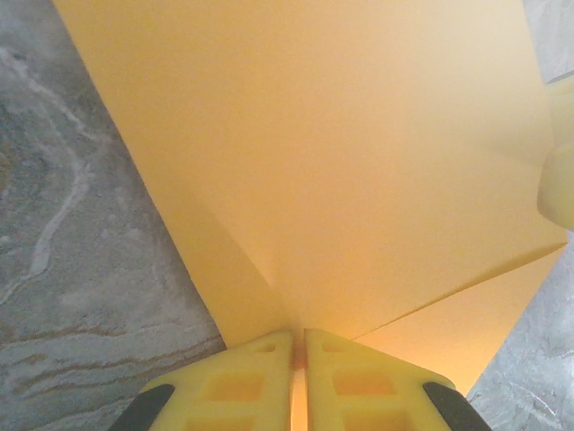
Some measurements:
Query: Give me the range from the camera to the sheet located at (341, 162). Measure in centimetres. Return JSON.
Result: {"estimate_cm": 8.3}
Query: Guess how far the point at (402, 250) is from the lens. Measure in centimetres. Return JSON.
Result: {"estimate_cm": 9.8}
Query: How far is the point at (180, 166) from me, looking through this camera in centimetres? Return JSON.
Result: {"estimate_cm": 6.5}
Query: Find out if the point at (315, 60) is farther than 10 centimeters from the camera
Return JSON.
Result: {"estimate": false}
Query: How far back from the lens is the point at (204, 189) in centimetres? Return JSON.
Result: {"estimate_cm": 6.8}
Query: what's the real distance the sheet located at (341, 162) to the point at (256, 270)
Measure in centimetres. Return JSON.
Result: {"estimate_cm": 3.2}
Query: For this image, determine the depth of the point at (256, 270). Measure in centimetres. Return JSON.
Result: {"estimate_cm": 7.8}
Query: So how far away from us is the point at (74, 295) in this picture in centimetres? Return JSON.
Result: {"estimate_cm": 6.3}
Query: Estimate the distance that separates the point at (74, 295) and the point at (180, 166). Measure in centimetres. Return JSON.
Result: {"estimate_cm": 3.0}
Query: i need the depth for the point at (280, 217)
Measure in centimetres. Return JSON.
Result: {"estimate_cm": 7.8}
